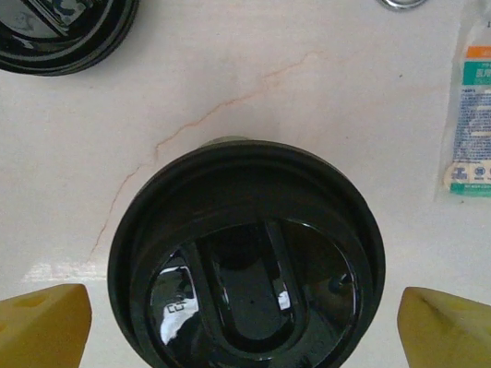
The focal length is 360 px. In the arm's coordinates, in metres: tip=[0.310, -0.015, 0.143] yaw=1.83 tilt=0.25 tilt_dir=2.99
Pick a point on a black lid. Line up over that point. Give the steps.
Black lid: pixel (243, 266)
Going straight down, the gripper lands at: (244, 291)
Offset right in the image ≈ 0.000 m
Offset up in the image ≈ 0.007 m
Image right, in the arm's axes = (cos(yaw), sin(yaw)) = (cos(1.83), sin(1.83)) = (-0.256, 0.967)
Image up, in the arm's axes = (-sin(yaw), cos(yaw)) = (-0.967, -0.256)
Move = offset right × image right + offset up × image up = 0.000 × (-0.256, 0.967) + 0.007 × (-0.967, -0.256) = (-0.007, -0.002) m
Goal = tip + move = (0.310, -0.015) + (-0.007, -0.002) = (0.303, -0.017) m
Distance to move = √((-0.007)² + (-0.002)²) = 0.007 m
Lined up to begin with (within 0.02 m)? 0.007 < 0.02, so yes
